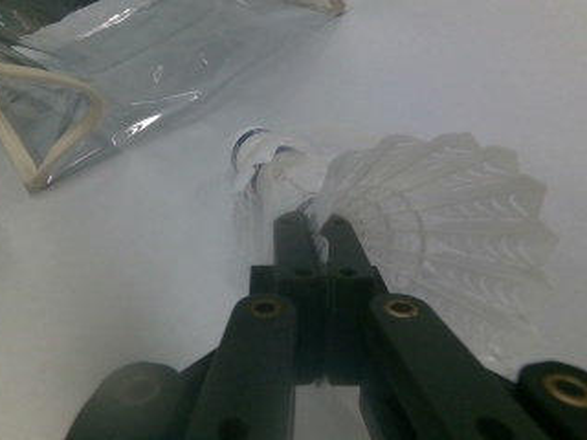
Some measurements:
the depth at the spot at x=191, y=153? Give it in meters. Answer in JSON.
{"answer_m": 0.221}
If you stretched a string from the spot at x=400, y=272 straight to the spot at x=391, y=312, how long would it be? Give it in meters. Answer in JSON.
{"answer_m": 0.067}
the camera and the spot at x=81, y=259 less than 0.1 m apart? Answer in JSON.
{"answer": false}
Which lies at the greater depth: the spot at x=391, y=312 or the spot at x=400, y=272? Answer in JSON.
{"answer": "spot at x=400, y=272"}
